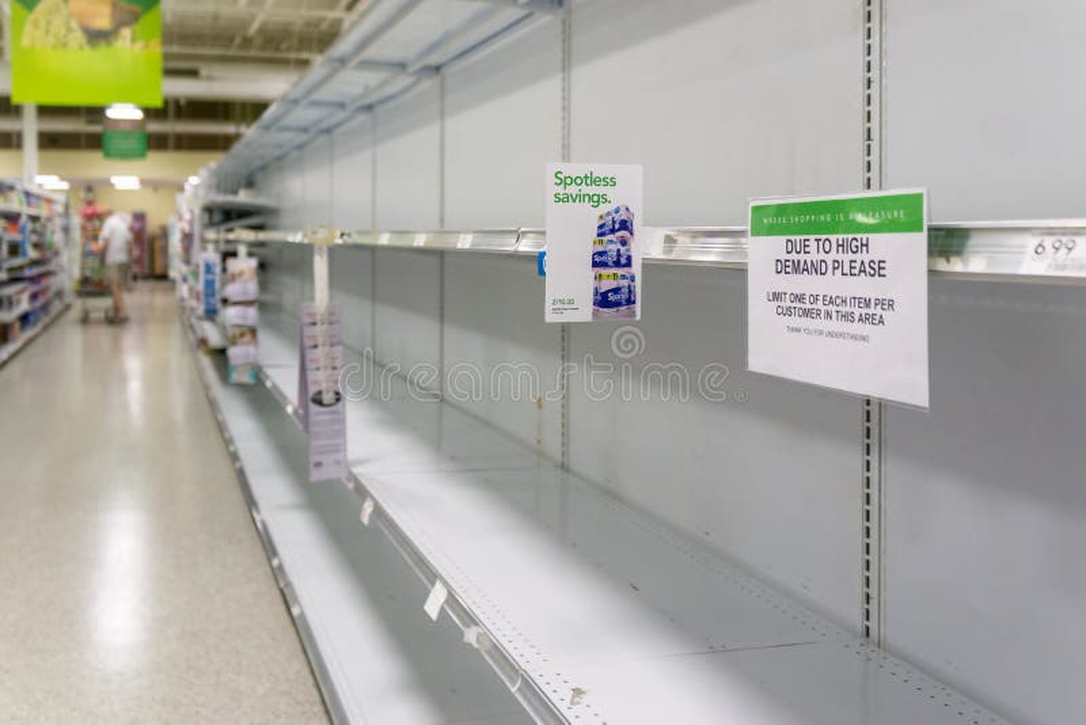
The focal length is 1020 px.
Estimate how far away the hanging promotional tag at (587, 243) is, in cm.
175.4
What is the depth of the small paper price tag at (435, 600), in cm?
212.5
